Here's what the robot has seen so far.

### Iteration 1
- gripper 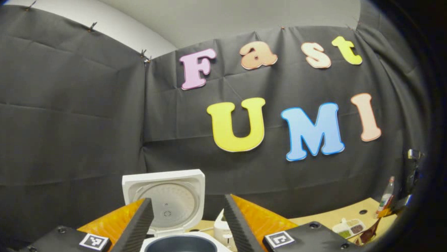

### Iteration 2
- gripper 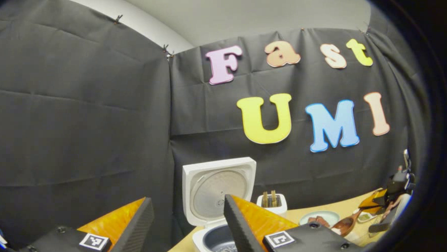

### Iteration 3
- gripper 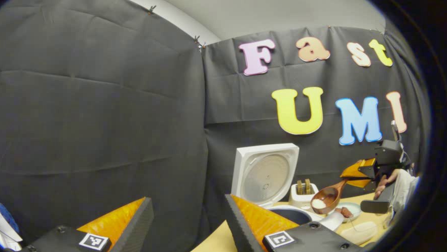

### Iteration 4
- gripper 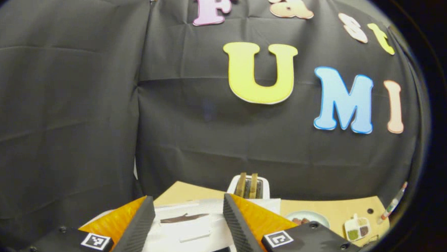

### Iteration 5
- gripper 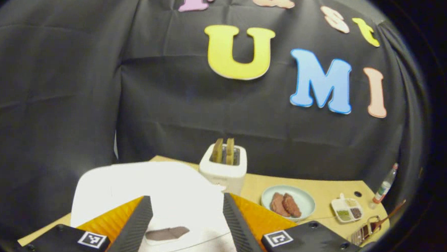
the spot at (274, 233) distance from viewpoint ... 74 millimetres
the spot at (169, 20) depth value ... 730 millimetres
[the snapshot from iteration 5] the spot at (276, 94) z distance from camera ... 700 millimetres
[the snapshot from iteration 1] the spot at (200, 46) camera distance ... 1174 millimetres
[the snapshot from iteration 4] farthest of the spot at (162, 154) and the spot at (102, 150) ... the spot at (162, 154)
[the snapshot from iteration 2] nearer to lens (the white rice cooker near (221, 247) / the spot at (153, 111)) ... the white rice cooker near (221, 247)
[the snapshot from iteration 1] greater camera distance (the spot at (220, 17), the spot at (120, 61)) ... the spot at (220, 17)
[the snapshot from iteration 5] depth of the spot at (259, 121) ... 732 millimetres
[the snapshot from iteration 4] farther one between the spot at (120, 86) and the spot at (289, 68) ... the spot at (120, 86)
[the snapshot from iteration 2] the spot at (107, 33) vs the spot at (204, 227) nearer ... the spot at (204, 227)
